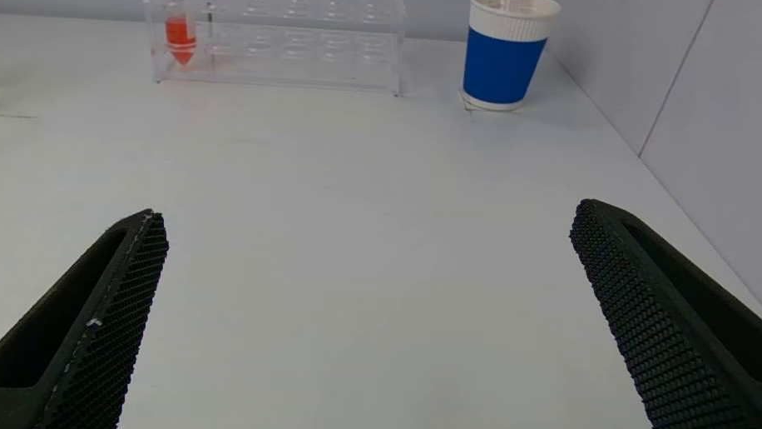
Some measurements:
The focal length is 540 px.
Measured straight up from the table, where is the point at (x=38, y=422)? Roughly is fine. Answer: Approximately 6 inches
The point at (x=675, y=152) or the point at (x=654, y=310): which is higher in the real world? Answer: The point at (x=654, y=310)
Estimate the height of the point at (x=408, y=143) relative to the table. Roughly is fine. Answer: Approximately 0 inches
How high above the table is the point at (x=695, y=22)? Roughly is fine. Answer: Approximately 4 inches
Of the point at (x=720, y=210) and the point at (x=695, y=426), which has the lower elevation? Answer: The point at (x=720, y=210)
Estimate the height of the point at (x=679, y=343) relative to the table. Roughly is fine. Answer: Approximately 6 inches
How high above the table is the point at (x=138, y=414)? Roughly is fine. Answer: Approximately 0 inches
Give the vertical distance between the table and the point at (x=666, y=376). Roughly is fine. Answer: Approximately 6 inches
